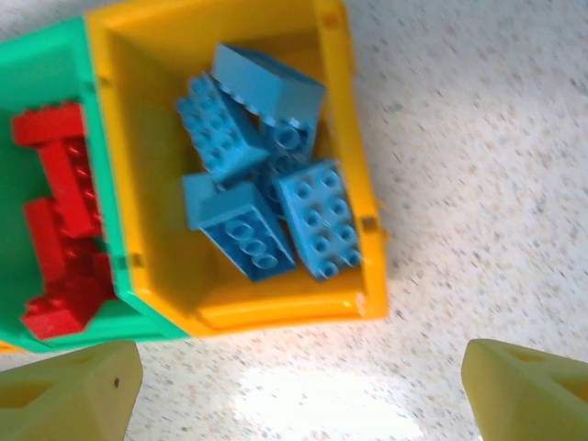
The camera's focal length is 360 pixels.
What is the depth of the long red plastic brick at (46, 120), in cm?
24.0
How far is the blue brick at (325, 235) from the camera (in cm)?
20.1
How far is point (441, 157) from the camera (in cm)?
21.7
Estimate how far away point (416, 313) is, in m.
0.226
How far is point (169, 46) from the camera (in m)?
0.197
